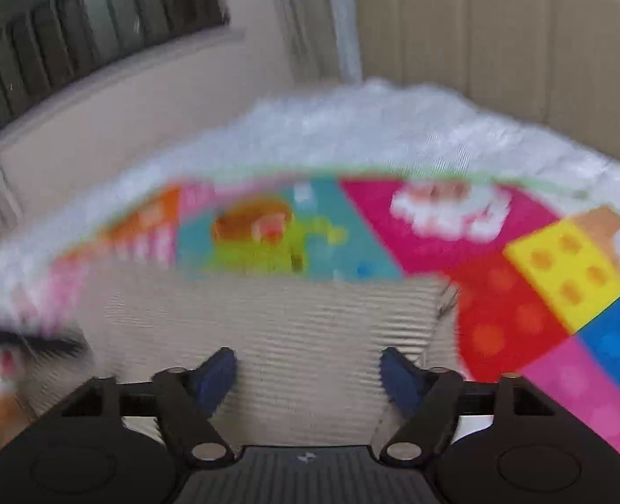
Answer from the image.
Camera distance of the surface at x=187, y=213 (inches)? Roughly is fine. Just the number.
14
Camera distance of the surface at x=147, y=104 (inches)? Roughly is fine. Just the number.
48
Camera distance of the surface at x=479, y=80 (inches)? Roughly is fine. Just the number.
20
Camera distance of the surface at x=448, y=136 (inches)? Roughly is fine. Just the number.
17
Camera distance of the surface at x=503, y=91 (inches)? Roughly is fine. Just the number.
19
